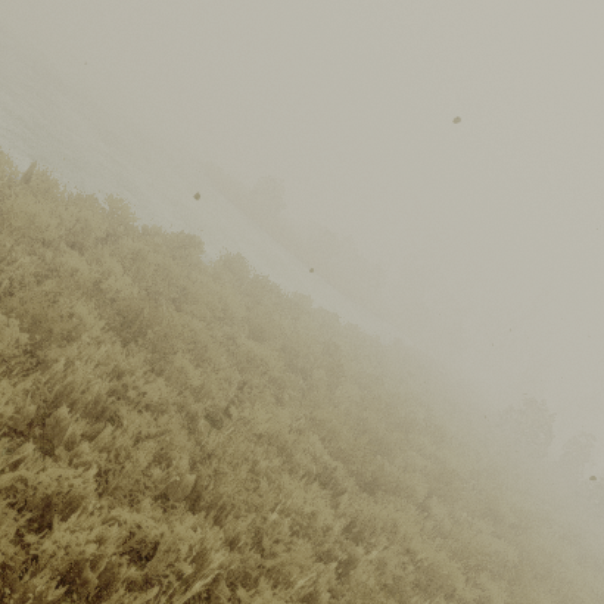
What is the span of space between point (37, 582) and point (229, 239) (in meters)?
16.7

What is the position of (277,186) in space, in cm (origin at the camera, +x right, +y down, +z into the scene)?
(-163, -808, 3337)

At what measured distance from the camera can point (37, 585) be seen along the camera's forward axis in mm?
2599

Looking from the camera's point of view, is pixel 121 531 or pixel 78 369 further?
pixel 78 369

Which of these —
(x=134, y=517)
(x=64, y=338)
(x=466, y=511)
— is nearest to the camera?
(x=134, y=517)

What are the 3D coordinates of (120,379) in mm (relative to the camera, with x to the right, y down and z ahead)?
(-1855, 797, 4914)

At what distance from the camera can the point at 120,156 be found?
16707 mm

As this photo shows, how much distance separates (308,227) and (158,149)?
25.8 metres

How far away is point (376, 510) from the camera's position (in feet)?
18.3

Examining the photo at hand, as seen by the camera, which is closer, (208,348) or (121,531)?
(121,531)

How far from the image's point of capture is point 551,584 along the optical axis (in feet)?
25.6

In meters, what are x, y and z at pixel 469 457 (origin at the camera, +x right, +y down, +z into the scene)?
(4.75, 4.40, 13.00)

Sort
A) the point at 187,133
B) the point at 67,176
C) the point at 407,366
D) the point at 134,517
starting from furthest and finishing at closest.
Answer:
1. the point at 187,133
2. the point at 407,366
3. the point at 67,176
4. the point at 134,517

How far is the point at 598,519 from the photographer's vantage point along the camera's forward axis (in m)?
19.8

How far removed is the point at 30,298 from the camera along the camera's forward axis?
4.74m

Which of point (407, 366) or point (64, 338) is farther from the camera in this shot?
point (407, 366)

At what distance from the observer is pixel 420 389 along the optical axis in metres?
16.9

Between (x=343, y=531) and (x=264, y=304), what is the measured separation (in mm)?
5960

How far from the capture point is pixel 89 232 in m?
7.31
